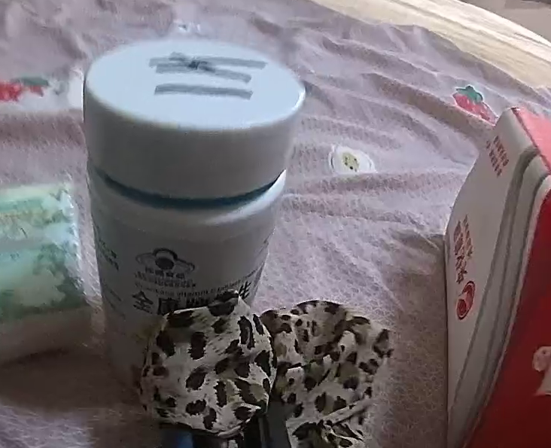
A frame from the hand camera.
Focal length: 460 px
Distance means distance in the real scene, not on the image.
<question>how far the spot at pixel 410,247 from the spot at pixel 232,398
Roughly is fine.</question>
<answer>about 6 inches</answer>
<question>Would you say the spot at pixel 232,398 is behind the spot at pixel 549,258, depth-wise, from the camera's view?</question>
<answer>no</answer>
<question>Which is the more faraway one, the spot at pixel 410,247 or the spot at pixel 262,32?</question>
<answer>the spot at pixel 262,32</answer>
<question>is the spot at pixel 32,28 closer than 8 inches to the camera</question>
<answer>no</answer>
